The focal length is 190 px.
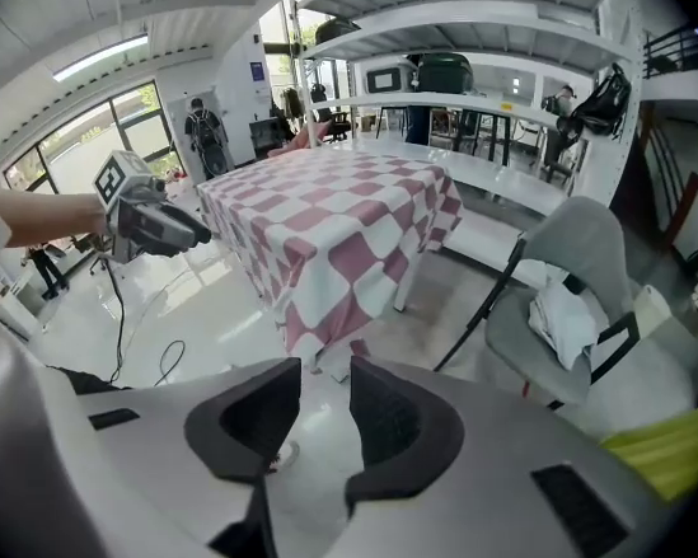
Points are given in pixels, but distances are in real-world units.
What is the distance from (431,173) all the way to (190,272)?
189.1 cm

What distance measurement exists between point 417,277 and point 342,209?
1037mm

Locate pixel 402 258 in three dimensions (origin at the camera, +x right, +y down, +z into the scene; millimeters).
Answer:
(113, -42, 401)

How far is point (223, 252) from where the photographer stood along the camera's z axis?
156.5cm

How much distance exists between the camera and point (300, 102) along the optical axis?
137.63 inches

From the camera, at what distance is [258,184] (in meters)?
0.511

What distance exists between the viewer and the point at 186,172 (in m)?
2.595

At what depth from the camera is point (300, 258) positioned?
0.888 ft

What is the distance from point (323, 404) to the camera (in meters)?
0.783

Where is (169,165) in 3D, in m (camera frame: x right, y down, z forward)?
(-3.646, -2.270, 2.536)

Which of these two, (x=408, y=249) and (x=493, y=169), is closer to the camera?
(x=408, y=249)

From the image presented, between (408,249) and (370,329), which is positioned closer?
(408,249)

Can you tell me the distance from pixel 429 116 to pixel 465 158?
3.442 feet

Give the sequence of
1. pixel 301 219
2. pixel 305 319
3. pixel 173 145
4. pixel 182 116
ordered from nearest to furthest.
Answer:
pixel 305 319 < pixel 301 219 < pixel 182 116 < pixel 173 145

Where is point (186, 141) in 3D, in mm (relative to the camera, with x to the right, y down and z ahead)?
(-2825, -2383, 2159)

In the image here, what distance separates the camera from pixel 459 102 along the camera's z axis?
2.144ft

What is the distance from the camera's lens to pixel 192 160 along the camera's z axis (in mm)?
2430

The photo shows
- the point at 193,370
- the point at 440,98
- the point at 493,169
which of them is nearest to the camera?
the point at 440,98

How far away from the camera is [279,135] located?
12.018 feet

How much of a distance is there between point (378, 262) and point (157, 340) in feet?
5.043

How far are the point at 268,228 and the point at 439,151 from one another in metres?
1.563

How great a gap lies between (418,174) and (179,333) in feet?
5.099

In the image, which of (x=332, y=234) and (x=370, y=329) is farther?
(x=370, y=329)
